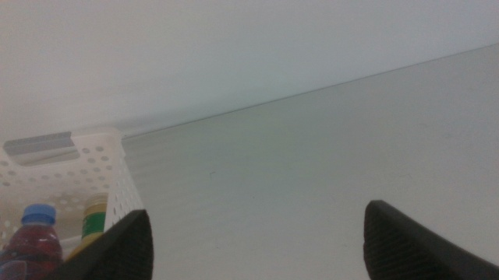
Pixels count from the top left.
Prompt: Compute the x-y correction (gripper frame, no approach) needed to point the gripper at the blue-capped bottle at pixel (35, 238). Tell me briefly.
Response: Shift it 21.9 cm left and 14.9 cm down.

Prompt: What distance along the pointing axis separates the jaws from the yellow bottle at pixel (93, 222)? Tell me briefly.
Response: About 26.7 cm, forward only.

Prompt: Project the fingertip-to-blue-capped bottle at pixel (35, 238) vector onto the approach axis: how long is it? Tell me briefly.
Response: 19.9 cm along the approach axis.

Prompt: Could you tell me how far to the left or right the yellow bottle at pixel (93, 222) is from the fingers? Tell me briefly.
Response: It comes to 19.3 cm left.

